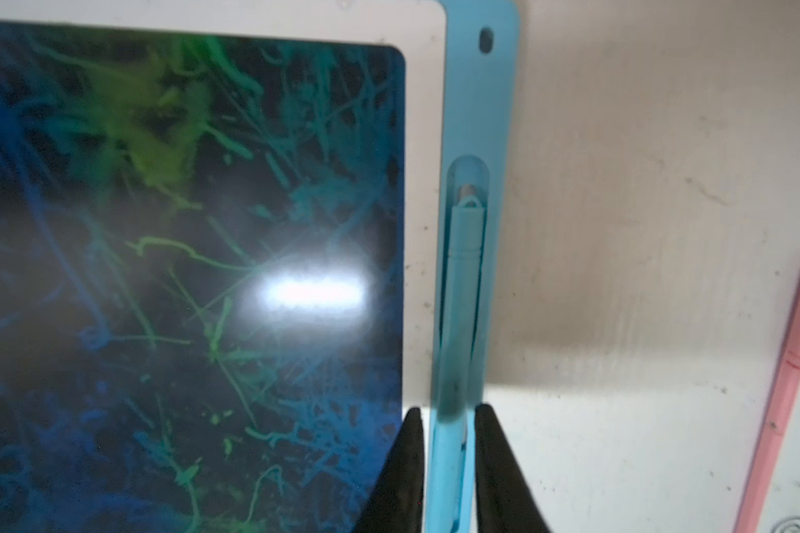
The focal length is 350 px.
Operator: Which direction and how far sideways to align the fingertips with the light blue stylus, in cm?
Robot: right: 0.6 cm
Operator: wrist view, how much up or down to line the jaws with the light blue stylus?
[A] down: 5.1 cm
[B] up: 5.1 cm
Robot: [B]
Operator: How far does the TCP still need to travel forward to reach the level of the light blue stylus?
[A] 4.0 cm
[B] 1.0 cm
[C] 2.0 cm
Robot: [C]
